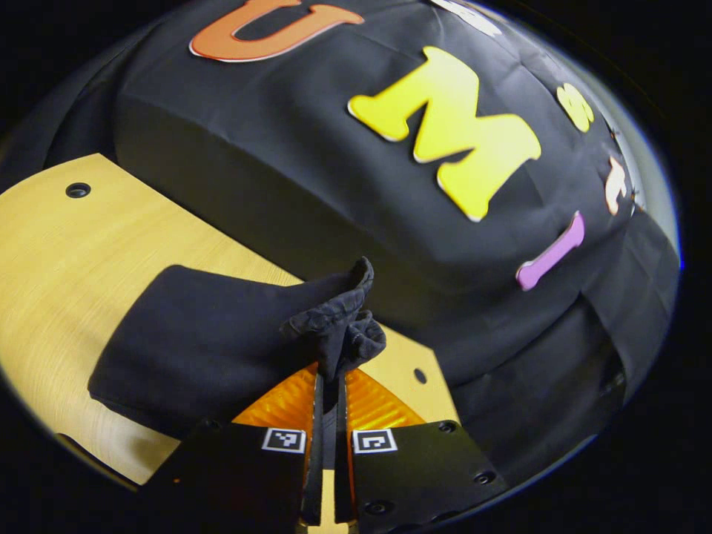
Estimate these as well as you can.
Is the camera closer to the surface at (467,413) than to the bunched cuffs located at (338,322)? no
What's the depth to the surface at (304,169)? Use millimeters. roughly 350 millimeters
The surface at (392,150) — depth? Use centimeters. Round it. roughly 34 centimeters
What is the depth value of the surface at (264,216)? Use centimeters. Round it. roughly 39 centimeters
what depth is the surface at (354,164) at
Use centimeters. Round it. roughly 35 centimeters
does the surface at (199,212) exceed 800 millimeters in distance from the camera no
